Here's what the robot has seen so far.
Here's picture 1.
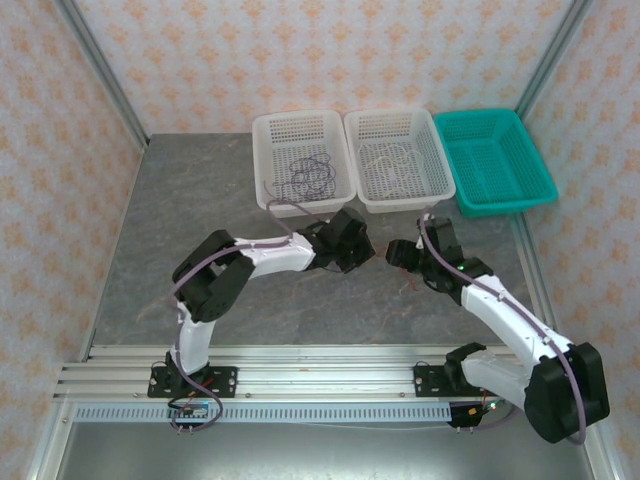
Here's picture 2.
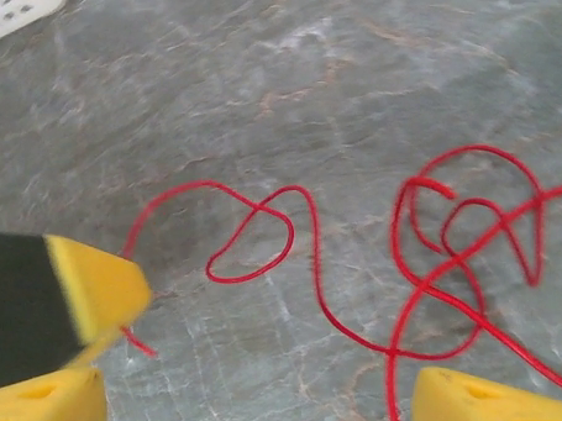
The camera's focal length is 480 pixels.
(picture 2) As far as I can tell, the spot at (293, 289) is 19.9 cm from the camera.
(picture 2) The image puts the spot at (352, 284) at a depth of 19.1 cm.
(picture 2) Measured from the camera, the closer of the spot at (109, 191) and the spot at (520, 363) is the spot at (520, 363).
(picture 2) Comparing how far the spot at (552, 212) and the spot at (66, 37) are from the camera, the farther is the spot at (66, 37).
